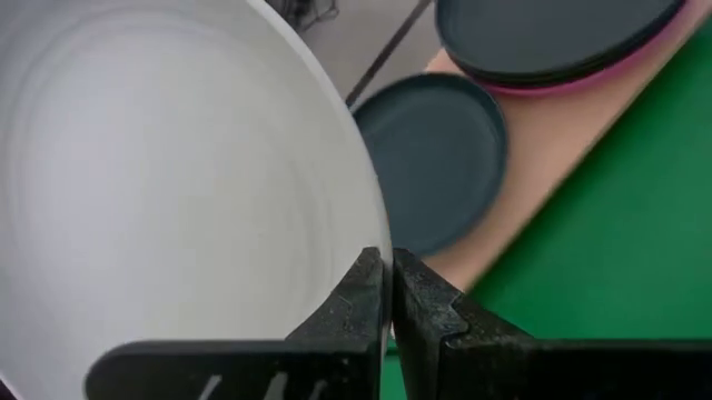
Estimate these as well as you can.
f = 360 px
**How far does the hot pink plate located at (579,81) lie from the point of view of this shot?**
About 28.0 cm

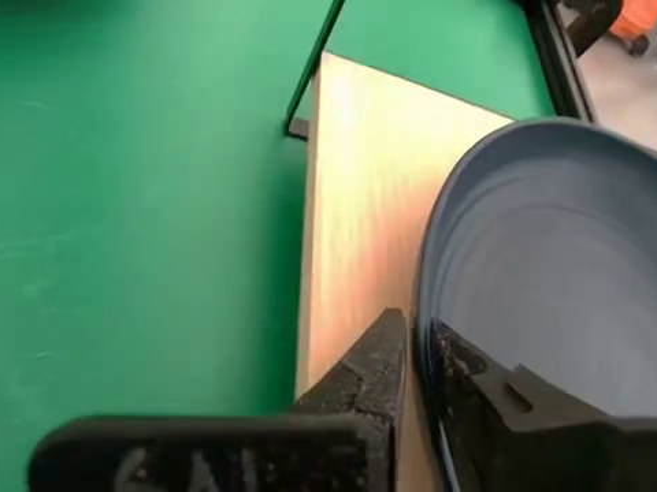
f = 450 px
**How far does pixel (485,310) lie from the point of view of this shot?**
About 13.7 cm

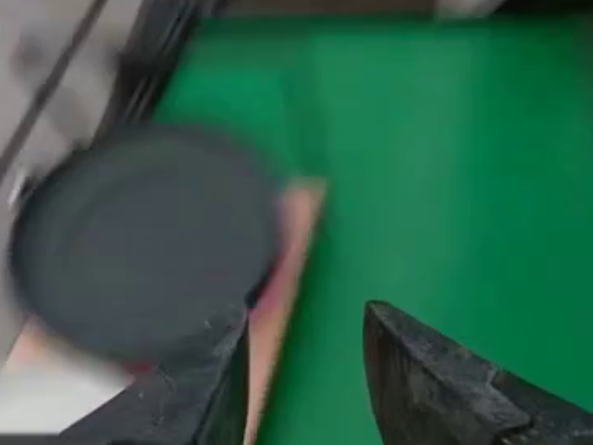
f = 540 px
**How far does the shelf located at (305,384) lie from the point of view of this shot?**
About 37.2 cm

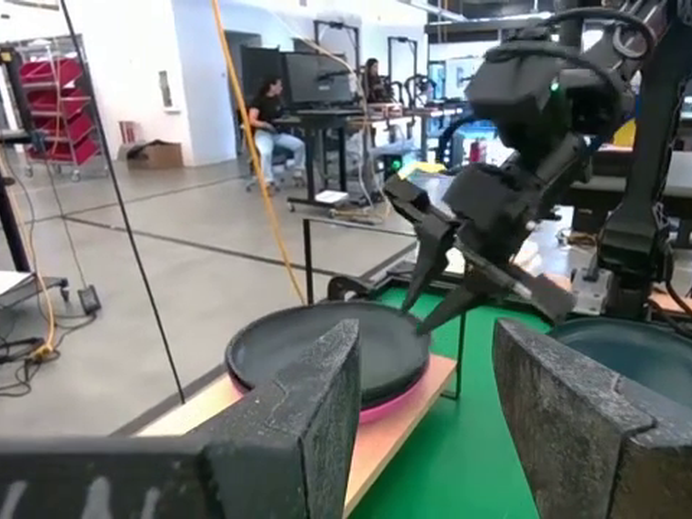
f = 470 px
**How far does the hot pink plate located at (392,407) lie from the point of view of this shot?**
About 40.8 cm

